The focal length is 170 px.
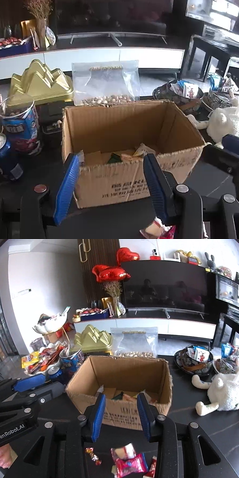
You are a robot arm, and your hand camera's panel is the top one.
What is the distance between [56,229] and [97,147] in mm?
213

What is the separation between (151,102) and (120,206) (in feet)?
0.755

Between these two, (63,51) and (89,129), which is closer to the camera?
(89,129)

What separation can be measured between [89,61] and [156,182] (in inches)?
53.54

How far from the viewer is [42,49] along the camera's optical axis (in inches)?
47.27

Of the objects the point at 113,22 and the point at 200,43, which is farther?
the point at 200,43

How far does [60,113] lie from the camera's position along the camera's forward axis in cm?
39.7

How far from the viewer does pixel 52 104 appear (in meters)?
0.422

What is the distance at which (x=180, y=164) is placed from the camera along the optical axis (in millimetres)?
260

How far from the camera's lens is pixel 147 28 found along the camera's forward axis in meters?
1.528

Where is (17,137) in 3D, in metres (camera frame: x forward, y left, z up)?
(0.328, 0.234, -0.043)

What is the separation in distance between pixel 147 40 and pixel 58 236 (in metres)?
1.692

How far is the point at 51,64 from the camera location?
4.067ft

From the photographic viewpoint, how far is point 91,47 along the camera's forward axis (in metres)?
1.255

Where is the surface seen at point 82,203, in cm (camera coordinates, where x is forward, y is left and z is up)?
(27.7, 6.8, -15.9)

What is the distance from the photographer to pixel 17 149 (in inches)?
13.98

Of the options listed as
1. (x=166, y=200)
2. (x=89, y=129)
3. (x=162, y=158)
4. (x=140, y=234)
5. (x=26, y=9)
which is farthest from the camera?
(x=26, y=9)

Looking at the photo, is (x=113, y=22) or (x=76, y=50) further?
(x=113, y=22)

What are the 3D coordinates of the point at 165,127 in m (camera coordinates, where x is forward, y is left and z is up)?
(0.391, -0.111, -0.021)

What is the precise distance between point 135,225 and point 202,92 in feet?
1.694

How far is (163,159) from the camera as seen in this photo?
0.774 feet

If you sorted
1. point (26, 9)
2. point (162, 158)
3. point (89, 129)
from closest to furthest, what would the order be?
point (162, 158) < point (89, 129) < point (26, 9)

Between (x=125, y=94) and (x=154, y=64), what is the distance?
1092 mm
